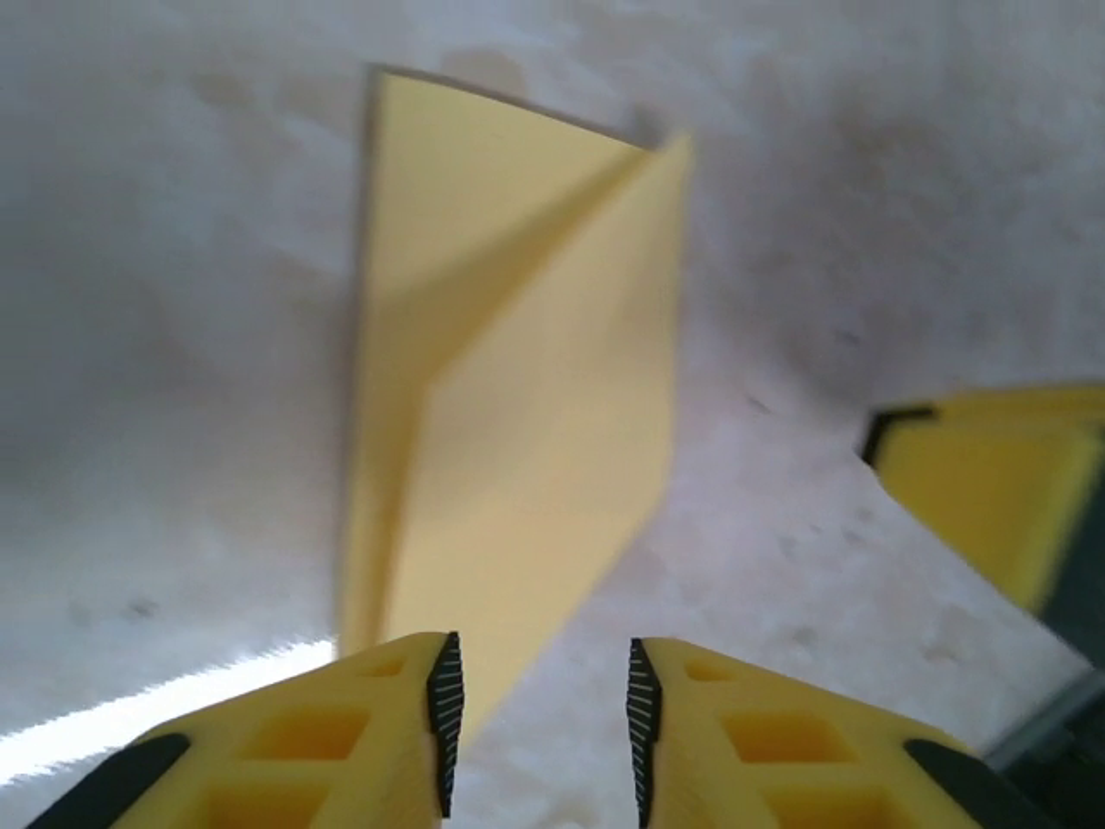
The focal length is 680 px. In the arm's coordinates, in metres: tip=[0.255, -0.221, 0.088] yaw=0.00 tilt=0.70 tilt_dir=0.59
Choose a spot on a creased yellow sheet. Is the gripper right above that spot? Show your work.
Creased yellow sheet: at (515, 367)
Spot straight below the gripper: (359, 548)
Error right in the picture ≈ 0.041 m
Error up in the picture ≈ 0.040 m
Picture right, in the arm's axes = (cos(yaw), sin(yaw)) = (cos(0.00), sin(0.00)) = (1.000, 0.000)
Picture up, in the arm's axes = (-sin(yaw), cos(yaw)) = (0.000, 1.000)
Move = error right × picture right + error up × picture up = 0.041 × (1.000, 0.000) + 0.040 × (0.000, 1.000) = (0.041, 0.040) m
Target = tip + move = (0.255, -0.221) + (0.041, 0.040) = (0.296, -0.181) m
Distance to move = √(0.041² + 0.040²) = 0.057 m
Lined up (within 0.02 m)? 0.057 ≥ 0.02, so no
